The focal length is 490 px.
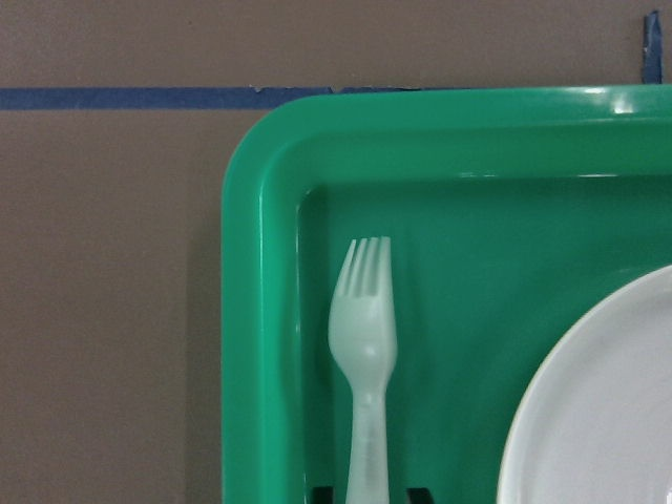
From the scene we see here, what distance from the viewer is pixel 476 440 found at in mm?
188

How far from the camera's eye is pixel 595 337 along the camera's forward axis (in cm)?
18.1

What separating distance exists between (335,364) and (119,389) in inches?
3.44

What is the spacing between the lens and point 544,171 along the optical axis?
0.650ft

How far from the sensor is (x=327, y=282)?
196mm

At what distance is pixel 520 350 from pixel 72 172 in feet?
0.65

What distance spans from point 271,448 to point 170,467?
54mm

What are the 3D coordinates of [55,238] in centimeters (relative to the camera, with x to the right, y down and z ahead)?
(-11.7, -0.6, 20.2)

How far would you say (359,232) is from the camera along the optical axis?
198 mm

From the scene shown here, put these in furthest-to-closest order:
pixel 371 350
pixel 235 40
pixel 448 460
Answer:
pixel 235 40 > pixel 448 460 > pixel 371 350

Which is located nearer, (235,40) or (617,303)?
(617,303)

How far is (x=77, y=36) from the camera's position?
0.21m

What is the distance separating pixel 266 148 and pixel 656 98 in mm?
139

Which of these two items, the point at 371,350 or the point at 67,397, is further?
the point at 67,397

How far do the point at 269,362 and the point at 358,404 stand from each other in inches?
1.34

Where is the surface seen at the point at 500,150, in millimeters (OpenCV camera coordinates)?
(62, -39, 185)

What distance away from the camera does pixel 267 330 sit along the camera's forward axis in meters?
0.17

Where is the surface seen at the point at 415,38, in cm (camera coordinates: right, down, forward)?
(3.4, -9.4, 21.1)

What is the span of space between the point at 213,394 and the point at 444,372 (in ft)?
0.30

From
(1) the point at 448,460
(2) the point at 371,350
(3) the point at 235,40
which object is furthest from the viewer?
(3) the point at 235,40

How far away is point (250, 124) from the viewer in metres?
0.21

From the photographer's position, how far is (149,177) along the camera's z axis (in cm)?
20.5

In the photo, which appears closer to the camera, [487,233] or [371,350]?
[371,350]
